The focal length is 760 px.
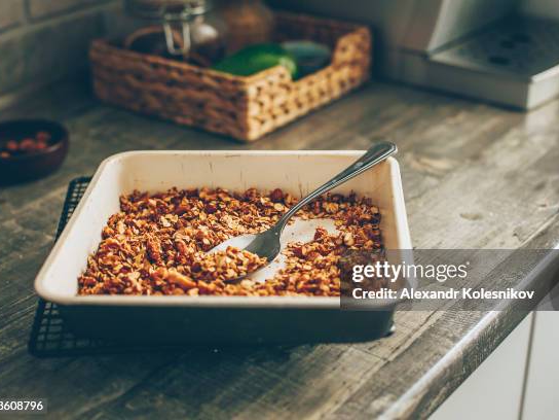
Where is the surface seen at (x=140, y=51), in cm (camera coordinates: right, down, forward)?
(-22, -25, 121)

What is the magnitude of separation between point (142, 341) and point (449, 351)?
268 mm

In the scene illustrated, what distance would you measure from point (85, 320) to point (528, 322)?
48 cm

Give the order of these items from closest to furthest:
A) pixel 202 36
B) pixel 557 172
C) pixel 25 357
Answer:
1. pixel 25 357
2. pixel 557 172
3. pixel 202 36

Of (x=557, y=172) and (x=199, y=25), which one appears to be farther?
(x=199, y=25)

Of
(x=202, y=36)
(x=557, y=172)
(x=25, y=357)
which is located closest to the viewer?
(x=25, y=357)

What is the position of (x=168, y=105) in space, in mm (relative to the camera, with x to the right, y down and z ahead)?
(-172, -161, 1179)

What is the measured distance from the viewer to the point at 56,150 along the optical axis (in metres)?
1.01

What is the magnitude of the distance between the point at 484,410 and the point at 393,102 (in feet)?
1.99

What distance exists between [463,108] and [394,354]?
0.66m

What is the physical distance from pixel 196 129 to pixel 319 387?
62 centimetres

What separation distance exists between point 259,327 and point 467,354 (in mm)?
207

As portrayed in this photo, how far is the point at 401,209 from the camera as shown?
0.70 metres

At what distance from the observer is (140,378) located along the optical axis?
2.13 feet

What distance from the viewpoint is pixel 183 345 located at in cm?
62

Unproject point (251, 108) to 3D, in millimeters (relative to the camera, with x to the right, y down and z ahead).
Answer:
(-40, -144, 1086)

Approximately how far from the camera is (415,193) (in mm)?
975

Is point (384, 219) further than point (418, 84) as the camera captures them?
No

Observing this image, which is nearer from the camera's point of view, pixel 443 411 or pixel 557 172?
pixel 443 411

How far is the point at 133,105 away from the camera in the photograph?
1222 millimetres

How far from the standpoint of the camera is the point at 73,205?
0.88 meters

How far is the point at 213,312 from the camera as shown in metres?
0.59

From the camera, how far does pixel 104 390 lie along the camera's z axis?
64 cm
